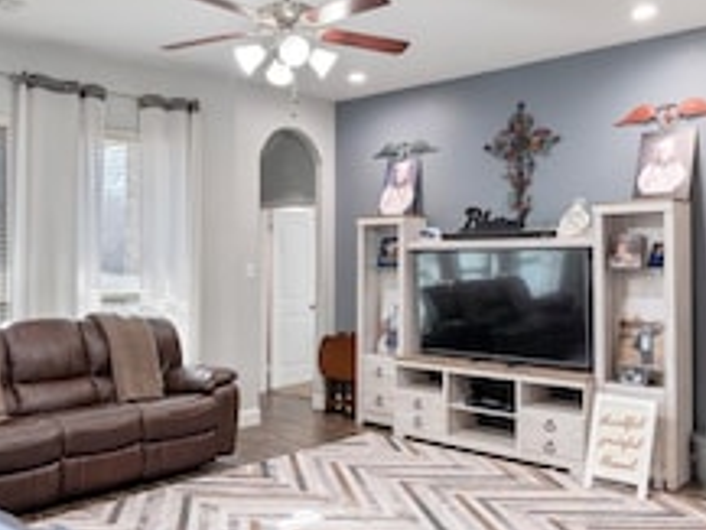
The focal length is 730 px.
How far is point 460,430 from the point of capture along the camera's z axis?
5.25 metres

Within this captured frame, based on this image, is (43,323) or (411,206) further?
(411,206)

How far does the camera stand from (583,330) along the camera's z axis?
4.79 m

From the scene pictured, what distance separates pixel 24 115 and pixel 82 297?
1279 millimetres

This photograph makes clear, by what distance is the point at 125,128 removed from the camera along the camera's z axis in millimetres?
5269

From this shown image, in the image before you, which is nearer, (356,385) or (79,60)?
(79,60)

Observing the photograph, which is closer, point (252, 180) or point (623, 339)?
point (623, 339)

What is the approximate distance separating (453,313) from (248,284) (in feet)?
5.79

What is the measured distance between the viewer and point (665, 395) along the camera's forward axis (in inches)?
176

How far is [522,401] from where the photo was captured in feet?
16.0

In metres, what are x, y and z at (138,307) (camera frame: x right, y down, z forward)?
(-1.63, 0.31, 5.31)

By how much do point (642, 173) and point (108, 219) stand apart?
3.66m

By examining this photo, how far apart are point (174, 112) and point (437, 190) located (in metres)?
2.18

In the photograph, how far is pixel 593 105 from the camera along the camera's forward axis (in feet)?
16.9

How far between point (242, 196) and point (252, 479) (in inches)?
100

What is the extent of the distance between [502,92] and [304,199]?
238 centimetres

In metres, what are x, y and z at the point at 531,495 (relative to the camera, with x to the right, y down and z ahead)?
(0.98, 1.30, 4.19)

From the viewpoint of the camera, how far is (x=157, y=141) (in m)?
5.35

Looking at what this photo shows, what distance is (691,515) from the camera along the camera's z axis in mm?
3980

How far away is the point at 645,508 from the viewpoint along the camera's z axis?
4.06 meters

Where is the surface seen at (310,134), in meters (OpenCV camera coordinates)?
(-0.42, -1.17, 6.52)
